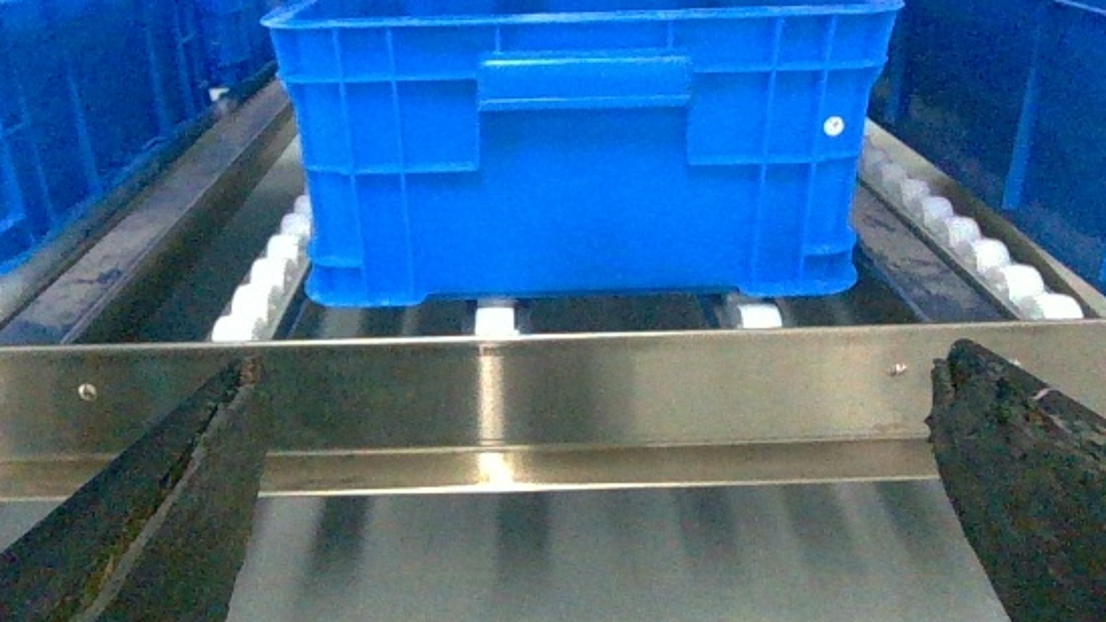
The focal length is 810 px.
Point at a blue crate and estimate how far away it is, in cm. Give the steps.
Position in the image: (553, 115)
Opposite edges: (301, 125), (863, 109)
Size in the image = √((863 - 301)² + (125 - 109)²) = 562 px
Actual size ≈ 28.8 cm
Depth = focal length · actual size / size in the image = 810 · 28.8 / 562 = 41.5 cm
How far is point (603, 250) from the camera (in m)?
0.441
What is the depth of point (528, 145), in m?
0.413
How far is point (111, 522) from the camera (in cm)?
7.1
